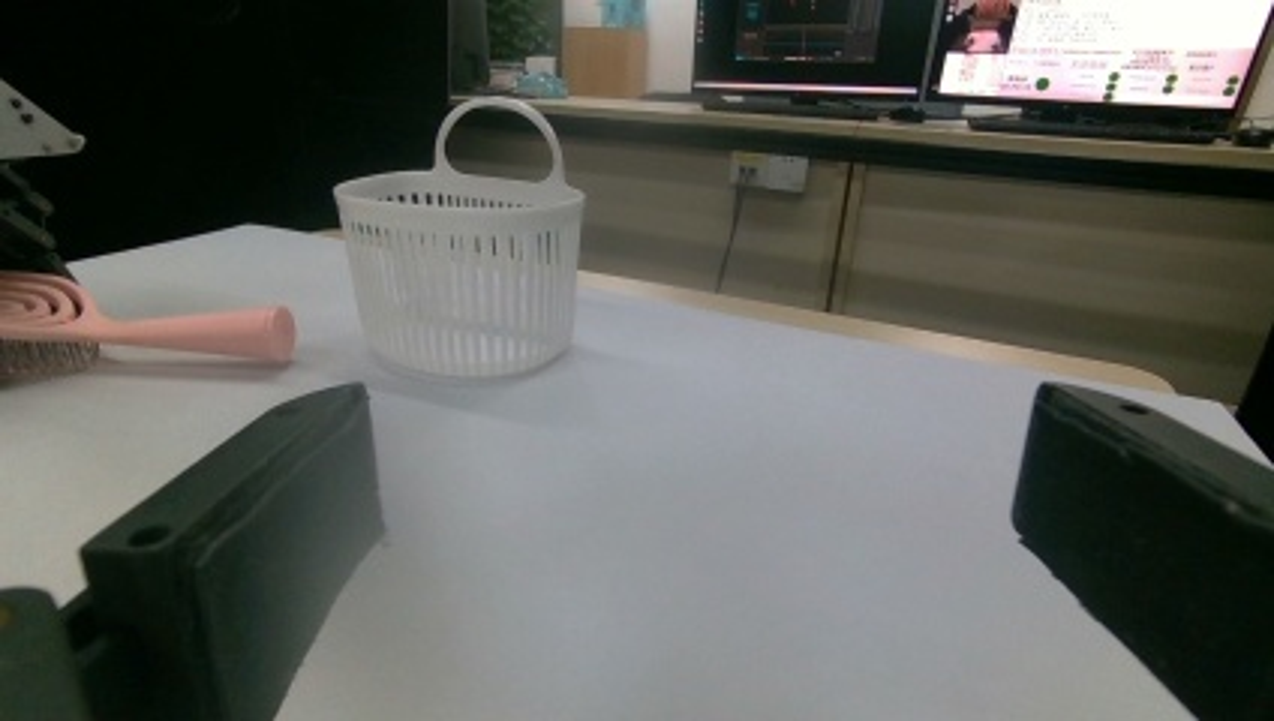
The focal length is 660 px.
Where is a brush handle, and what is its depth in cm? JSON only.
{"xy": [253, 331], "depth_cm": 34.2}
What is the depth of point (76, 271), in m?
0.51
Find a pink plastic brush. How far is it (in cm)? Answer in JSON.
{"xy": [49, 313], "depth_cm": 35.1}
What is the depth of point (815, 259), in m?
1.51
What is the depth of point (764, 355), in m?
0.40
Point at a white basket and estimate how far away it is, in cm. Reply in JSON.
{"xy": [461, 238], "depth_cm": 31.9}
